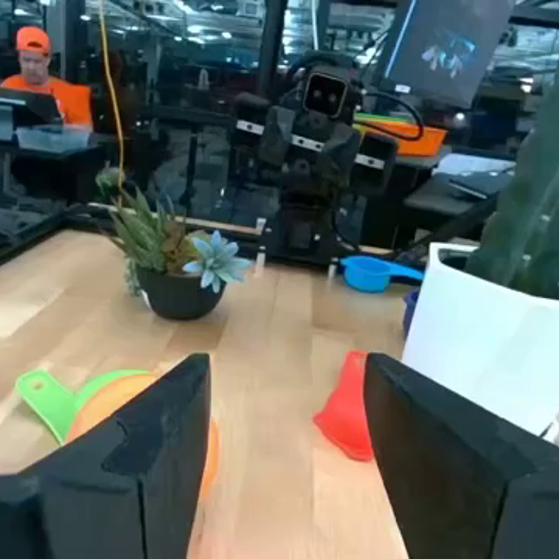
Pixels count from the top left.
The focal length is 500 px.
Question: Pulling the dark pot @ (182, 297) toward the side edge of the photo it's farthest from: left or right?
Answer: Right.

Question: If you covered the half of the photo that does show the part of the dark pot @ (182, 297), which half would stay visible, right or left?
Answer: Right.

